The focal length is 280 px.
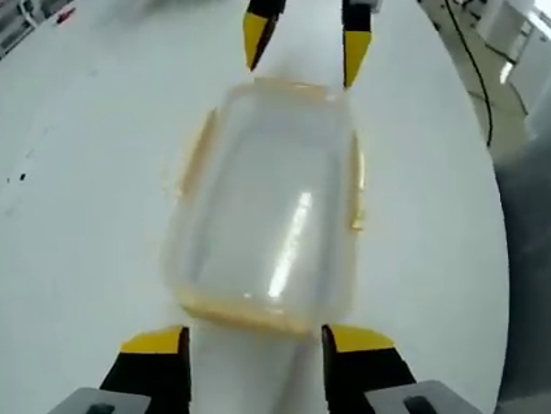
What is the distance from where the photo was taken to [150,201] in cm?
24.2

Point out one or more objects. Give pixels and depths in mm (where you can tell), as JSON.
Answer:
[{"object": "clear plastic food container", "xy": [270, 205]}, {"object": "white table", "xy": [29, 224], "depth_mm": 219}]

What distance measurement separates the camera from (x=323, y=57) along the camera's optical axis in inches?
14.15

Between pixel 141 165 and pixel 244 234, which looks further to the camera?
pixel 141 165

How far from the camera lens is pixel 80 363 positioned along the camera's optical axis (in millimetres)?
165

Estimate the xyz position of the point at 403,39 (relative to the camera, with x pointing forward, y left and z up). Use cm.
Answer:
(41.8, -25.1, 31.6)

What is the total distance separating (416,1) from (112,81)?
0.824m

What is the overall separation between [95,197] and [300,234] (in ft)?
0.680

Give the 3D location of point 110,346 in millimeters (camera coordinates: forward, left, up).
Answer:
(178, 134, -118)

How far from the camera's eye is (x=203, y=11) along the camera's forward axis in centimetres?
43.6

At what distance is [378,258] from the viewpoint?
8.92 inches

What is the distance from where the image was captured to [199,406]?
0.536ft

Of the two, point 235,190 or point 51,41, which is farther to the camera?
point 51,41

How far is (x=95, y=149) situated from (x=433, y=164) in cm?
39.1

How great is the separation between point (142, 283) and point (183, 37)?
1.298 ft

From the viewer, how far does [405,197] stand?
0.256m

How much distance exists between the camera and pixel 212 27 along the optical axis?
15.67 inches

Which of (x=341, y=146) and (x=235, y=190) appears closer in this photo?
(x=235, y=190)
